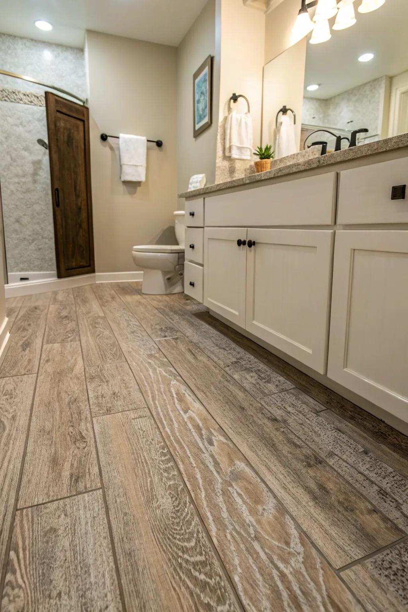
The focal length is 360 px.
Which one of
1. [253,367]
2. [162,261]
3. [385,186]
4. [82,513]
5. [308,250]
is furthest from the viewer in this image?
[162,261]

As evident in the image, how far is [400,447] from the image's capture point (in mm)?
976

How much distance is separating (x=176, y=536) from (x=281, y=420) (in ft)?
1.70

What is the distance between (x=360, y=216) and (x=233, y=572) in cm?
87

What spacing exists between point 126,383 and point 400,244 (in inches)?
39.9

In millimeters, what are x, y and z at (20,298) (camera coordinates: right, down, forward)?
(-1502, -63, 2904)

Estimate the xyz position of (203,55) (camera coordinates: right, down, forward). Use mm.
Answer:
(-5, -2010, 2854)

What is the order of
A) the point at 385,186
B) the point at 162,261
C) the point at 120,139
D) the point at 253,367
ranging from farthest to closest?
the point at 120,139 > the point at 162,261 > the point at 253,367 > the point at 385,186

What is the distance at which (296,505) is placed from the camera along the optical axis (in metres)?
0.77

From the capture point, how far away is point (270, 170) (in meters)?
1.35

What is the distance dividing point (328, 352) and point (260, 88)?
2148 millimetres

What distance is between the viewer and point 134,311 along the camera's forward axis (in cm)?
246

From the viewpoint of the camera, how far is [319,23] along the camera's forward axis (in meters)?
1.88

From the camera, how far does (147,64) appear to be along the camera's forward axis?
3451 millimetres

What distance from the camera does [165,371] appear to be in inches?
57.2

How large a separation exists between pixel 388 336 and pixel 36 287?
291 centimetres

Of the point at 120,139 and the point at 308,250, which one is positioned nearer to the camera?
the point at 308,250

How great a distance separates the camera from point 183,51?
3.33 m

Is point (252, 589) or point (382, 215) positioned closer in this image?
point (252, 589)

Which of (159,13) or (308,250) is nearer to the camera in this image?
(308,250)

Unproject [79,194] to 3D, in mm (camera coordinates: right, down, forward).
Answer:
(-1182, -1054, 3363)

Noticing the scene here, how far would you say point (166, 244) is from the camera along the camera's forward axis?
3.88 meters

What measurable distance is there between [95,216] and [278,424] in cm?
304
